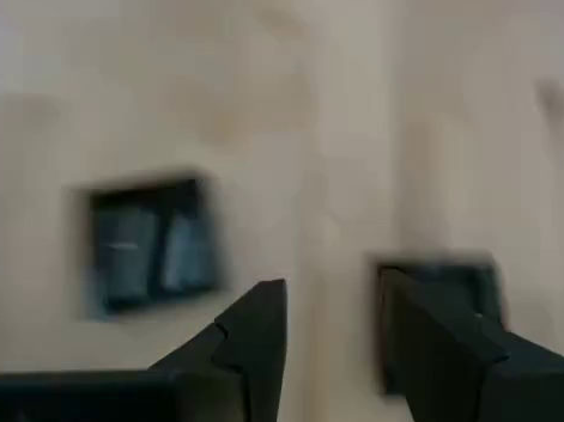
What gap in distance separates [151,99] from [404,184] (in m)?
0.15

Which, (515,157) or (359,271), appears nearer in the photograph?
(359,271)

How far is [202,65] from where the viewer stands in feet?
0.77

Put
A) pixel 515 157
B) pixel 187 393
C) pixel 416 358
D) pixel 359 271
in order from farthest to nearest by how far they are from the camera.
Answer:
pixel 515 157, pixel 359 271, pixel 416 358, pixel 187 393

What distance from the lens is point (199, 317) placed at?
18.5cm

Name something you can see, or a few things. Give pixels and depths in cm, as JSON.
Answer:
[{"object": "square plate", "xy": [147, 242], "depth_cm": 19.4}]

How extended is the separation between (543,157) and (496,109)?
0.04 meters

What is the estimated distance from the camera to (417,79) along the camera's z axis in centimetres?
23.4

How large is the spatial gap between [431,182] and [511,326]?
0.274ft

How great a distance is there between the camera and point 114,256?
0.629 feet

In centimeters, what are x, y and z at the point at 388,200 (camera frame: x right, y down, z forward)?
(5.7, -0.6, 20.7)

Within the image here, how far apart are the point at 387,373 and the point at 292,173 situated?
4.36 inches

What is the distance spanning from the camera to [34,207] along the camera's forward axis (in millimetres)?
202

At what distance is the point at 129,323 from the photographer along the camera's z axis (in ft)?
0.60

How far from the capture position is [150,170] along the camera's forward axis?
0.21 meters

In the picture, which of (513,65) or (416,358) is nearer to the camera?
(416,358)

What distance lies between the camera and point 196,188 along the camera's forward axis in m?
0.21

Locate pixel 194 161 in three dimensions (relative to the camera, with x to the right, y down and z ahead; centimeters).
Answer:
(-4.7, -2.7, 21.2)
